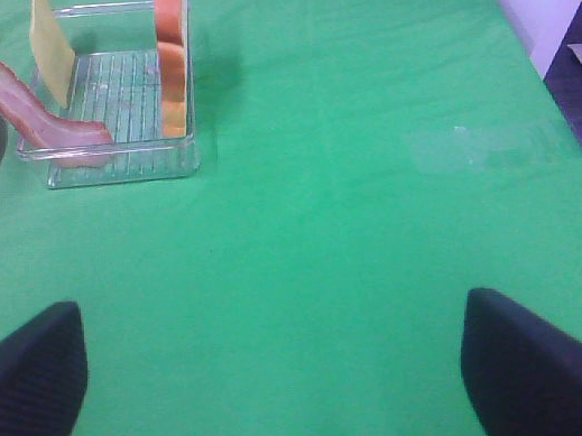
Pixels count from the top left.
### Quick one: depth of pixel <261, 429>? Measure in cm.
~33.8cm

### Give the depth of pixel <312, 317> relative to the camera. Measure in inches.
~15.0in

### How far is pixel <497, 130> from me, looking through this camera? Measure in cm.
~49.1cm

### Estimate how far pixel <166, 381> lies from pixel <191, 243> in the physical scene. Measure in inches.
~4.0in

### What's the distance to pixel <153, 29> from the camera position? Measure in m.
~0.569m

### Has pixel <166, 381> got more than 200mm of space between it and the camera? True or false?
True

